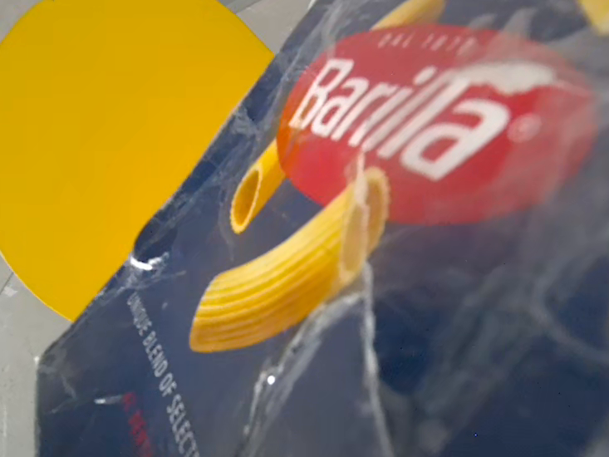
[request] Is the distance from the camera to the surface at [26, 84] greater than the distance to the surface at [149, 355]?
A: Yes B: No
[reply] A
[request] Which of the two, the surface at [116, 225] or the surface at [18, 368], is further from the camera?
A: the surface at [116, 225] B: the surface at [18, 368]
[reply] B
[request] The surface at [125, 298] to the surface at [18, 368], how far?
A: 35 centimetres B: 57 centimetres
[reply] B
[request] For this image, determine the depth of the surface at [223, 11].
A: 35 centimetres B: 14 centimetres C: 9 centimetres D: 22 centimetres
[reply] A
[request] Quick one: depth of the surface at [125, 298]?
A: 70 centimetres B: 33 centimetres C: 8 centimetres D: 16 centimetres
[reply] D
[request] depth of the surface at [275, 112]
A: 33 centimetres B: 15 centimetres
[reply] B
[request] How far off is the surface at [149, 355] from the surface at [26, 84]?
A: 15 centimetres B: 22 centimetres
[reply] B
